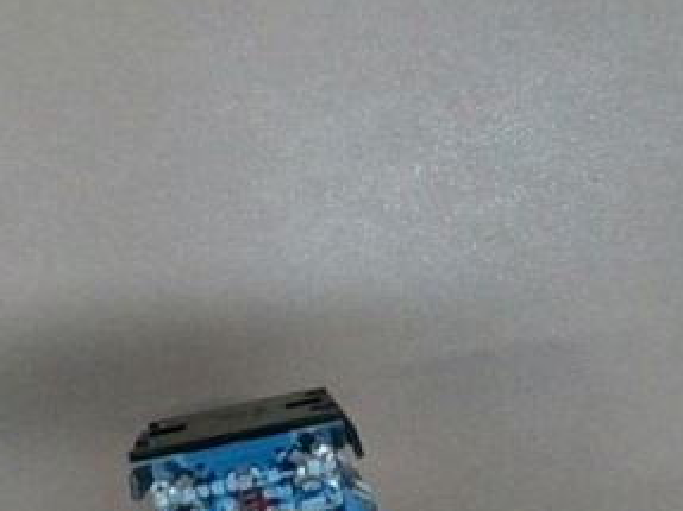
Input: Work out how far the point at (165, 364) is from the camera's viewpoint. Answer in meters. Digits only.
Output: 0.213
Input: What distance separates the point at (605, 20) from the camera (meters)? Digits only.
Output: 0.218
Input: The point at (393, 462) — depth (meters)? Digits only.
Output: 0.215
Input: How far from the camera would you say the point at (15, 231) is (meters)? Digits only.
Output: 0.211
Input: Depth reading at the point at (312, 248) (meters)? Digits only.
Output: 0.215
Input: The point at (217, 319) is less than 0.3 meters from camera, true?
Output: Yes.
